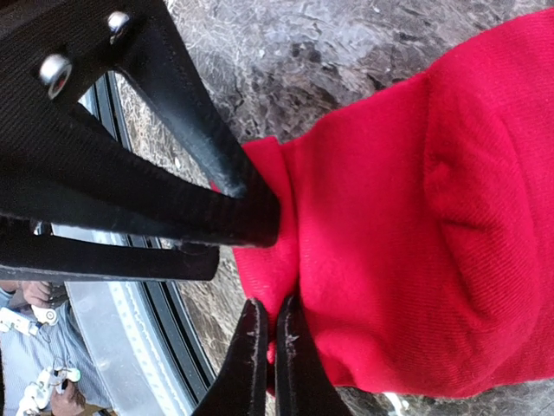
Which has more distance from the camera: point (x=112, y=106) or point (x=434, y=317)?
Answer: point (x=112, y=106)
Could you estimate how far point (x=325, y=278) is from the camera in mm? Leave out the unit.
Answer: 74
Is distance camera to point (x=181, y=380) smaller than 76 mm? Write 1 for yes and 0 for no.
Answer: 0
